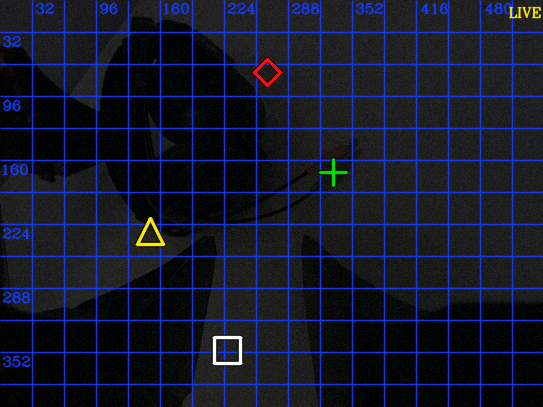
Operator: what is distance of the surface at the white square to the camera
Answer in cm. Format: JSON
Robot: {"value_cm": 23.6}
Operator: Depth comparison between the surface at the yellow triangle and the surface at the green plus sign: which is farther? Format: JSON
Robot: {"value": "surface at the yellow triangle"}
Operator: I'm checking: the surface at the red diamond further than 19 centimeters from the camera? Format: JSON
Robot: {"value": true}
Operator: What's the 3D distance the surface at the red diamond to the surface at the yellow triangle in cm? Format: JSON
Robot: {"value_cm": 19.0}
